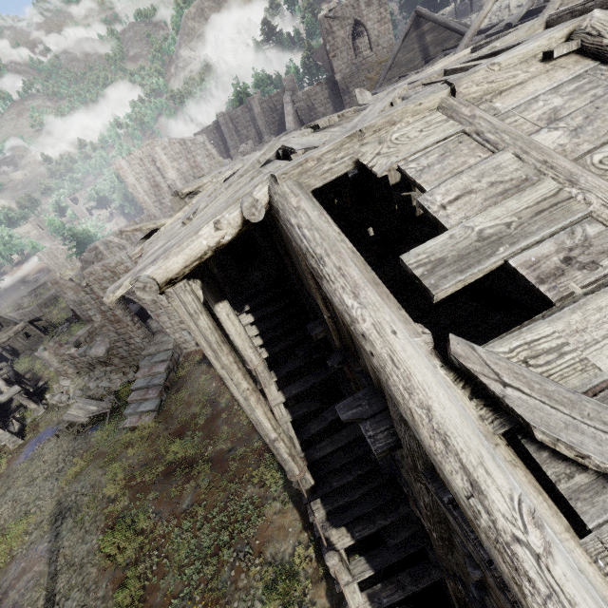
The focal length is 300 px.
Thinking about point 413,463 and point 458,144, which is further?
point 458,144

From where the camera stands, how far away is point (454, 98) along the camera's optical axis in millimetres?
4012

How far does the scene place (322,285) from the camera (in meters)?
3.43

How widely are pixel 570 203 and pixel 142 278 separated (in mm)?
5049

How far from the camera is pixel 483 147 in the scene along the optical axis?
3678 millimetres

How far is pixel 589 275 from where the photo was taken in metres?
2.72

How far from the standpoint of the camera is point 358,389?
5.96 metres

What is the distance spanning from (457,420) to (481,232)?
194 centimetres

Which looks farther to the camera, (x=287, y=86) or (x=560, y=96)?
(x=287, y=86)

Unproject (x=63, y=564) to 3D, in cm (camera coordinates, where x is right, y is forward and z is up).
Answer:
(-943, 1190, -1021)

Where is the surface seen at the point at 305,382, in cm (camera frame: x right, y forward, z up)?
(4, 841, -217)

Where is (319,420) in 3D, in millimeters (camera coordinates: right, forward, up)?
(419, 8117, -3107)

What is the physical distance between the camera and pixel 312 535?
368 inches

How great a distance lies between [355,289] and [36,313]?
2794 inches

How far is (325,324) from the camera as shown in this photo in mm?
6227

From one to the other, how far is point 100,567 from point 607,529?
15.6 m

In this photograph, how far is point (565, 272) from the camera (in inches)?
109

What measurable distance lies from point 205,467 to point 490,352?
45.3ft

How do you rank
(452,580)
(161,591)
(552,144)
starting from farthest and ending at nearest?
1. (161,591)
2. (452,580)
3. (552,144)

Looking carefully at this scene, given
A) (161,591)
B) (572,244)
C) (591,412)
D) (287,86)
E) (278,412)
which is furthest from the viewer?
(287,86)

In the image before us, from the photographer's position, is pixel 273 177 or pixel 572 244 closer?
pixel 572 244

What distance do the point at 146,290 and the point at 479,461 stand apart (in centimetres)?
424

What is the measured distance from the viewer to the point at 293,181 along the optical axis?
159 inches
